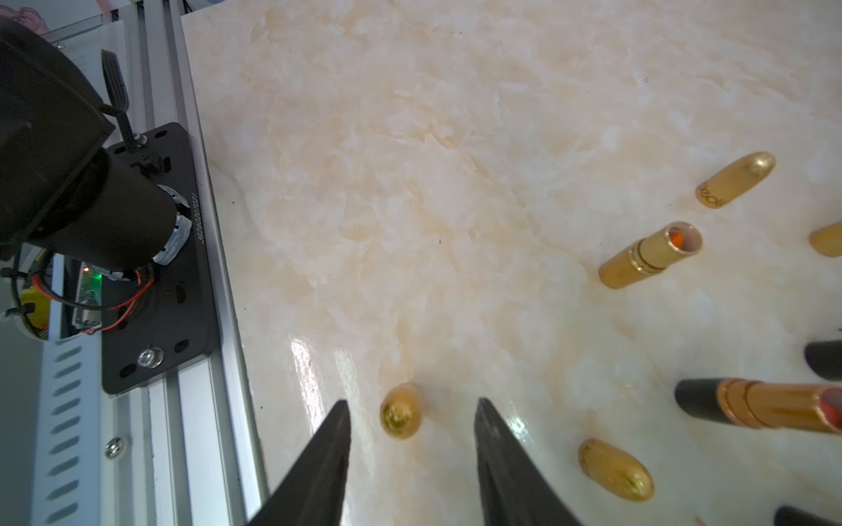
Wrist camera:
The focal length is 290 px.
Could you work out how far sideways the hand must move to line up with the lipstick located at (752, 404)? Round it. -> Maybe 15 cm right.
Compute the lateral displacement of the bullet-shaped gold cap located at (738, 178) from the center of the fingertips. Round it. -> Probably 20 cm right.
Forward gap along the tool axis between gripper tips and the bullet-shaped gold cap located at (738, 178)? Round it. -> Around 12 cm to go.
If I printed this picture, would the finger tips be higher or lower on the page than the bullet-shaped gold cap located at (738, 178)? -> In the picture, the finger tips appear lower than the bullet-shaped gold cap located at (738, 178).
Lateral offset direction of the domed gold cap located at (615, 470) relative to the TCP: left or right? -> Going by the photo, right.
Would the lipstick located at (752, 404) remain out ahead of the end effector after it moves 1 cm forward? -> Yes.
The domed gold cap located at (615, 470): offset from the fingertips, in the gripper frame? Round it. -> You'd move 9 cm right, 5 cm down and 2 cm forward.
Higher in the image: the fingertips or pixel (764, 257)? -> Pixel (764, 257) is higher in the image.
